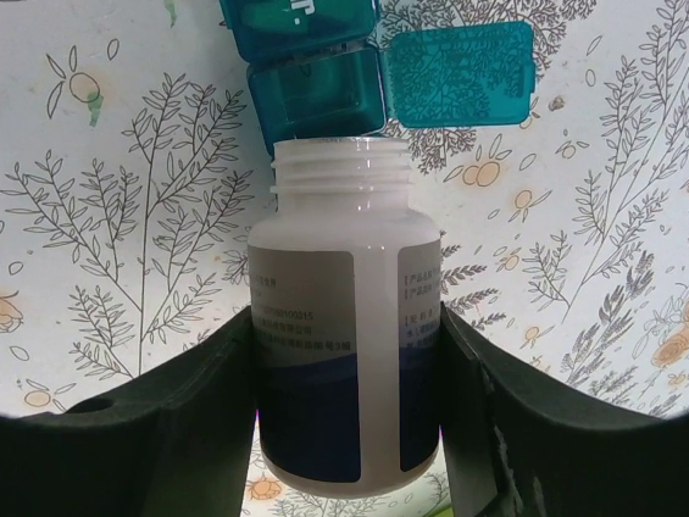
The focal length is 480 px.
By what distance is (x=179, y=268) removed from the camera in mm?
182

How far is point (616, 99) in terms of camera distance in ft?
0.619

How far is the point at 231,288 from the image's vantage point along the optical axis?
0.192m

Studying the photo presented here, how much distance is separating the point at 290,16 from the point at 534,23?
9.2 centimetres

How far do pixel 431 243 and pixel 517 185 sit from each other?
0.341 ft

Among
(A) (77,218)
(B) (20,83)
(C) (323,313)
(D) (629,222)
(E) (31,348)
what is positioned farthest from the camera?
(D) (629,222)

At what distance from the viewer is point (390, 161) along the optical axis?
0.366ft

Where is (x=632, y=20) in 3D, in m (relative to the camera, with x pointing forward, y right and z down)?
(0.171, 0.106, -0.088)

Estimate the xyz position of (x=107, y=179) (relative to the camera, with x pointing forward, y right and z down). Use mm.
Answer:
(157, -77, -26)

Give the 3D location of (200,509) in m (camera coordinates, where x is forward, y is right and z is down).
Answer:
(0.085, -0.025, 0.044)

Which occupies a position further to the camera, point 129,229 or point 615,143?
point 615,143

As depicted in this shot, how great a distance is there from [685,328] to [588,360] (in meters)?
0.071

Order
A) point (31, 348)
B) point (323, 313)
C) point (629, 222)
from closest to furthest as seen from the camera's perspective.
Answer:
point (323, 313)
point (31, 348)
point (629, 222)

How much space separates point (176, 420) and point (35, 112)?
0.380ft

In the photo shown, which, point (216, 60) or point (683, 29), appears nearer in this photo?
point (216, 60)

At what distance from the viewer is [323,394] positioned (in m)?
0.112

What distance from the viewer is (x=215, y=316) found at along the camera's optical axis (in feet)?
0.649

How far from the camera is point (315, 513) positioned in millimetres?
302

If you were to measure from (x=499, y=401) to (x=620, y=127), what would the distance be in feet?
0.554

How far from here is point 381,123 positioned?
0.481ft

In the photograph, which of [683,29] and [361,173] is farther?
[683,29]

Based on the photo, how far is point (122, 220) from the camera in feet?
0.543

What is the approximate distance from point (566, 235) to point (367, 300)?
0.155 metres
